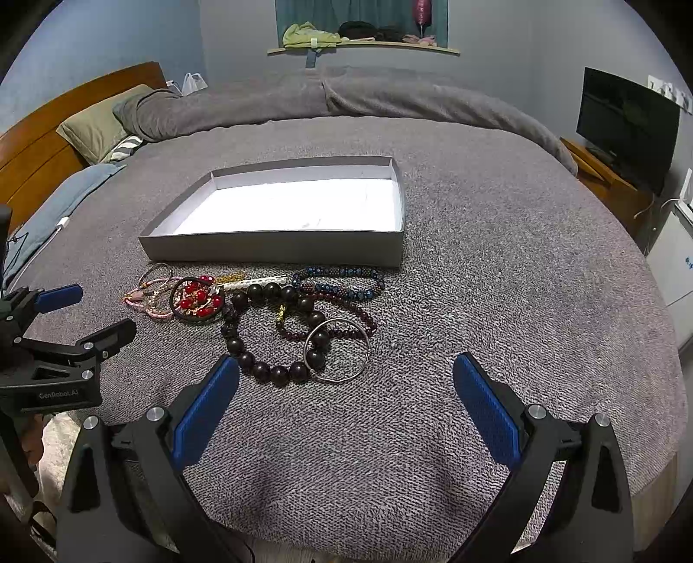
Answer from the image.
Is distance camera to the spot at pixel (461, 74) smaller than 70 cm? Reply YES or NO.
NO.
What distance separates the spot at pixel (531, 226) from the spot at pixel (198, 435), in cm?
Just about 35.8 cm.
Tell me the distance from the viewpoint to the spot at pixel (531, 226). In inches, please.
That's 10.3 in.
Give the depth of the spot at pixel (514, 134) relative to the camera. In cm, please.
Estimated at 57.7 cm.
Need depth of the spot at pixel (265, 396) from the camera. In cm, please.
Close to 17.7 cm.
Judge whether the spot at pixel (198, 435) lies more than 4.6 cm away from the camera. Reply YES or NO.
YES.
